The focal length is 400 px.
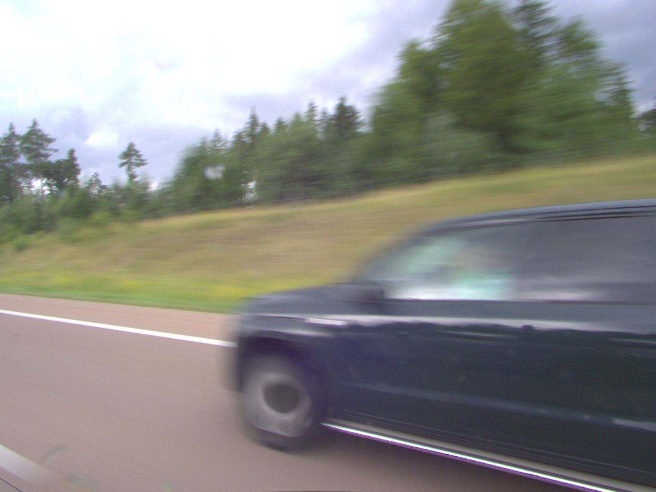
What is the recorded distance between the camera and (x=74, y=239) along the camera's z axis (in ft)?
96.3

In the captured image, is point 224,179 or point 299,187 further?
point 224,179

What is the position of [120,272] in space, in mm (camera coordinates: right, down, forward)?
(-10459, 1269, 19887)

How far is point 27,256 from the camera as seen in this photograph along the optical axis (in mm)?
29775

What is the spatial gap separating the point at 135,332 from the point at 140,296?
719cm

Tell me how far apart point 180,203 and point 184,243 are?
15377 mm

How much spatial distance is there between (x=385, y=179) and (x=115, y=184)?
31153 mm

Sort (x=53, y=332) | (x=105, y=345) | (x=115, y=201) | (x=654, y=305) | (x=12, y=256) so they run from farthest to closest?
(x=115, y=201), (x=12, y=256), (x=53, y=332), (x=105, y=345), (x=654, y=305)

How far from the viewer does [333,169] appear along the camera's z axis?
32227mm

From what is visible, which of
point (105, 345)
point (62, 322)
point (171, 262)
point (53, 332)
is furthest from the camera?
point (171, 262)

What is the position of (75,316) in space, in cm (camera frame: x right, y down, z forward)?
(-657, 176, 1020)

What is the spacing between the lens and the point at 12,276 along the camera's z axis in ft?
84.1

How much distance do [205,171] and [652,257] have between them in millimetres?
36724

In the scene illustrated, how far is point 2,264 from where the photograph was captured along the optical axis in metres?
30.0

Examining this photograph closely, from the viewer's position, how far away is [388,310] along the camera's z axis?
277cm

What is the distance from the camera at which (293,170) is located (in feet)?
106

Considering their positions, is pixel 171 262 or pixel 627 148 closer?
pixel 171 262

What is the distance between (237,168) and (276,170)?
5.48 meters

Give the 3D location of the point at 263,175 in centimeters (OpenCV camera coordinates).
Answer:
(-519, -546, 3237)

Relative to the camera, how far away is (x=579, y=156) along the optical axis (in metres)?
25.9

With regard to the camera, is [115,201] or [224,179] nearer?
[224,179]

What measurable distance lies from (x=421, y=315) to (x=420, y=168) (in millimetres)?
27820

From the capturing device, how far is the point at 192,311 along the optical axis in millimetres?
11239
